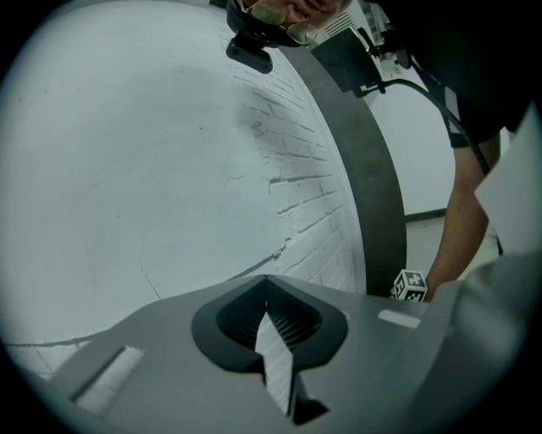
From the camera, how far is the surface at <304, 163>? Report lengths in meters.
0.338 metres
Depth of the surface at <281, 136> from the viewer? Report lengths in meters.
0.288 metres
So how far away from us is the surface at <367, 154> in this picture? Report lengths in meters.
0.416 metres
Is it the surface at <345, 201> or the surface at <216, 141> that's farther from the camera?
the surface at <345, 201>
Length of the straight line joining the surface at <367, 154> and the surface at <207, 173>? Report lengths in meters.
0.573 metres
How much distance separates the camera from the surface at <207, 173>? Report lengths in meters.
0.162 metres
Next, the distance between the surface at <358, 132> and the surface at <281, 136>. Report lengths in meters.
0.384 metres
What's the straight distance from the surface at <345, 201> over to the surface at <216, 141>? Report lengths in meters.
0.548 metres
